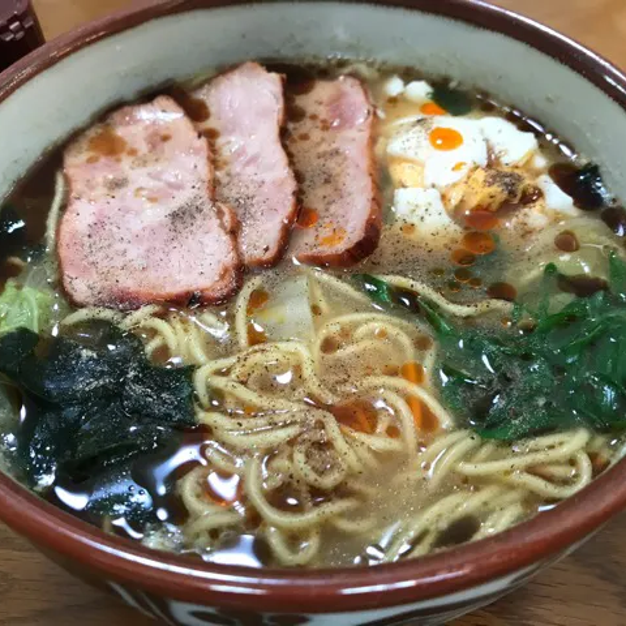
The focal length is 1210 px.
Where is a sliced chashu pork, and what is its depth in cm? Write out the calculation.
Position in the image: (144, 214)
Opposite edges: (125, 107), (159, 300)
Apparent span = sqrt((159 - 125)^2 + (300 - 107)^2) = 196 px
Physical span: about 5.0 cm
Depth = focal length * physical span / apparent span = 1210 * 5.0 / 196 = 30.9 cm
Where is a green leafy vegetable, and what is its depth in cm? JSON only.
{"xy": [540, 361], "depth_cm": 28.0}
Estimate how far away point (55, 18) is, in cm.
39.9
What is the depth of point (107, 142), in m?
0.33
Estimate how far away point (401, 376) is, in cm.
28.2
